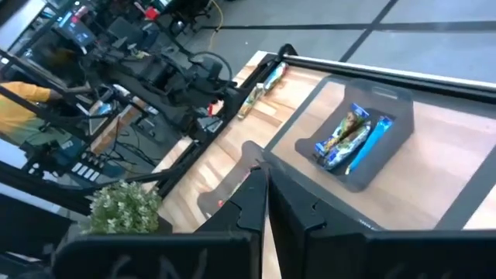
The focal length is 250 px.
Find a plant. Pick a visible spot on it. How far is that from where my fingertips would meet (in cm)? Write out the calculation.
Where the fingertips would meet: pixel (271, 180), depth ≈ 10.9 cm
Plant: pixel (125, 205), depth ≈ 57.3 cm
Forward = object depth - fingertip depth = 57.3 - 10.9 = 46.4 cm
Right of the fingertips ≈ -28.8 cm
Down from the fingertips ≈ 13.7 cm
Straight-line distance = √(forward² + right² + down²) = √(46.4² + (-28.8)² + 13.7²) = 56.3 cm
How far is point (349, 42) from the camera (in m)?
2.08
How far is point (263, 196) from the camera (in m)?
0.08
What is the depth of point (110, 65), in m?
0.64
